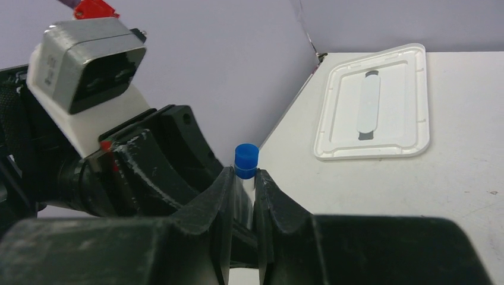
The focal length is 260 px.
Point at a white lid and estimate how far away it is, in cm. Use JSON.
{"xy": [373, 123], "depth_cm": 53.0}
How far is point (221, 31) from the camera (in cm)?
59.8
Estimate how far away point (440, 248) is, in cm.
3.1
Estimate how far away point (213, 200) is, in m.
0.094
